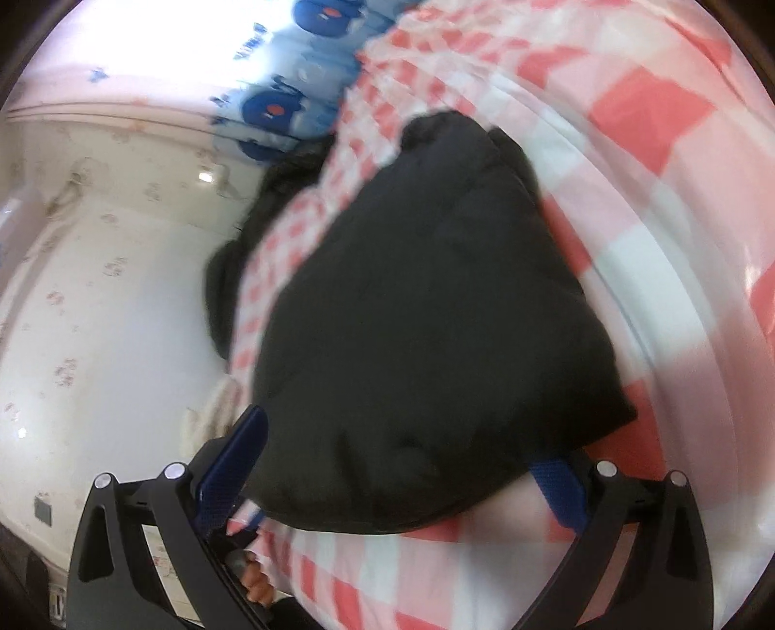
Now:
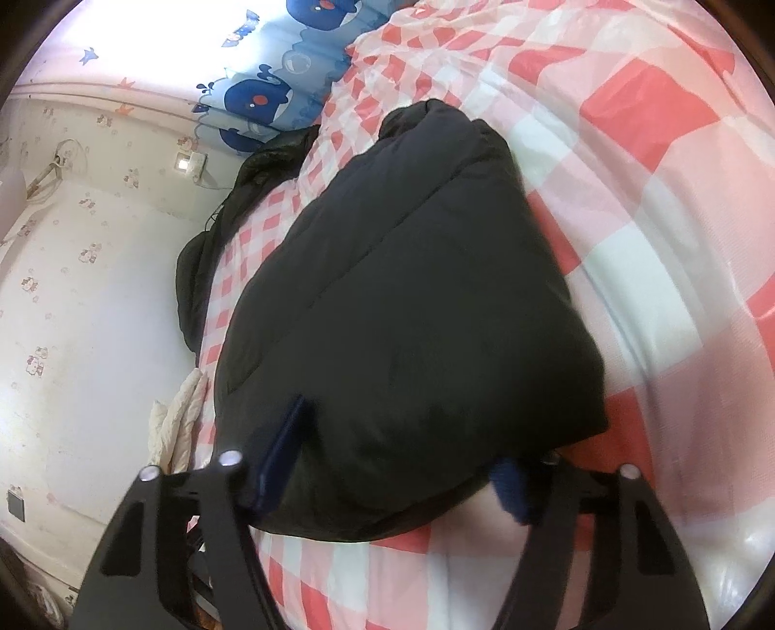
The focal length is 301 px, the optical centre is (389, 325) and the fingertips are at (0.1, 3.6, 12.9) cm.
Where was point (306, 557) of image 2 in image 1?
[339, 552]
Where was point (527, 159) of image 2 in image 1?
[540, 162]
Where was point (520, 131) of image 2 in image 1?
[532, 135]
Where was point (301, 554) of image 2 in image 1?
[334, 549]
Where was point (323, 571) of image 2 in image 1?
[355, 565]
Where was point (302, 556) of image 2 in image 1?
[335, 551]
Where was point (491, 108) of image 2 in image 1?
[504, 112]
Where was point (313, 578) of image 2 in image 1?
[345, 572]
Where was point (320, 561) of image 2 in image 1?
[353, 555]
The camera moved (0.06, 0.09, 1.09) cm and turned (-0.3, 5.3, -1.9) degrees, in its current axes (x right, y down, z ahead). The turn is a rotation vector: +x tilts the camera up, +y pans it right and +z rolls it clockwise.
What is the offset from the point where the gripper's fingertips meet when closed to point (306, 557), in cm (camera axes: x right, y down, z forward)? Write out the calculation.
Same point in image 1: (339, 552)
Lens distortion: too large to triangulate
Depth by eye ≈ 18.5 cm
Right of the camera ≈ -6.8 cm
Down from the camera ≈ 19.0 cm
Offset = (right, down, depth) − fingertips = (-6.8, 19.0, 18.5) − (0.1, 3.6, 12.9) = (-6.9, 15.4, 5.6) cm
If I closed now, would that point be between the fingertips? no
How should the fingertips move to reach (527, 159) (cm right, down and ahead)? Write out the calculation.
Same point in image 1: (540, 162)
Lens distortion: too large to triangulate
Depth by eye ≈ 13.8 cm
Right of the camera ≈ 7.8 cm
Down from the camera ≈ -9.4 cm
Offset = (right, down, depth) − fingertips = (7.8, -9.4, 13.8) − (0.1, 3.6, 12.9) = (7.7, -13.0, 0.9) cm
If I closed now, would that point be between the fingertips? no
